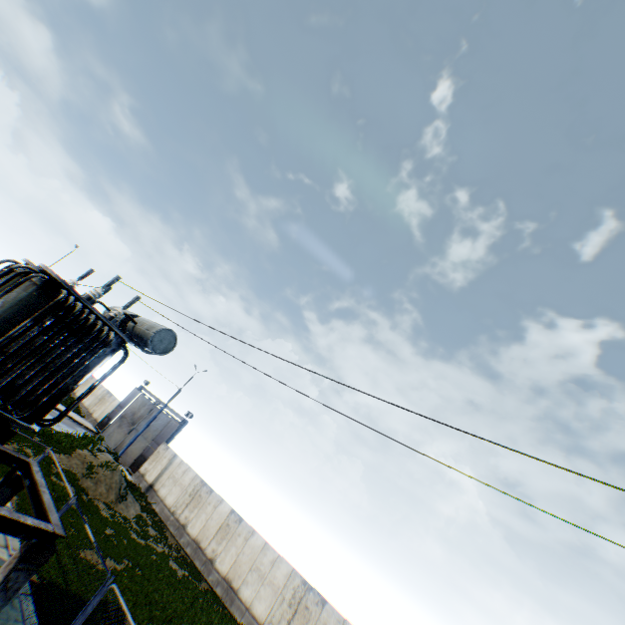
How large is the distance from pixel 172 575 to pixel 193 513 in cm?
630

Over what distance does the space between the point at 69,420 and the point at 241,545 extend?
22.5 m

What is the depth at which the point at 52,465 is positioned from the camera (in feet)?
55.9

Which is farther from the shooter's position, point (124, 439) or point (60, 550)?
point (124, 439)

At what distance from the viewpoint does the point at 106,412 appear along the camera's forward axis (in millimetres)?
36269

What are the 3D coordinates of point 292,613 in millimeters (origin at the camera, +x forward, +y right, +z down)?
(16852, -1052, 15919)

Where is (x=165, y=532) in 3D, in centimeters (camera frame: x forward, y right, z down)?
(2241, -1027, 1547)

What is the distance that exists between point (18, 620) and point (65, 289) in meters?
8.69

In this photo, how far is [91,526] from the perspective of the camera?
14.8 metres

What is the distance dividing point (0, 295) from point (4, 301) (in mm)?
451

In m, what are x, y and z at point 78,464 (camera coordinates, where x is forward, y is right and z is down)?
(18.97, -13.88, 9.01)

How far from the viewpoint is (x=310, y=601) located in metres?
16.9

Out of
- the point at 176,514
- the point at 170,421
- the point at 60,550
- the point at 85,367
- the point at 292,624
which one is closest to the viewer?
the point at 85,367

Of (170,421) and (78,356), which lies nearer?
(78,356)

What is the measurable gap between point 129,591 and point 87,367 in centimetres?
1076

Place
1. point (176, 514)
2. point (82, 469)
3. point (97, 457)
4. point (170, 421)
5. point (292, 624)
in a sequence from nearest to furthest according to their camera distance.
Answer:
point (292, 624) → point (82, 469) → point (97, 457) → point (176, 514) → point (170, 421)

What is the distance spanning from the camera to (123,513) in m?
19.9

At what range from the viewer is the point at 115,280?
8.42 m

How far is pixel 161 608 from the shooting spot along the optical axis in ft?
43.9

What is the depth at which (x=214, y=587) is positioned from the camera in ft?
62.7

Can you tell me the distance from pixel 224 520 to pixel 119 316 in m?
19.4

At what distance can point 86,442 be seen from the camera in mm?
20586

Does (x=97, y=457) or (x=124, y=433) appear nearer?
(x=97, y=457)
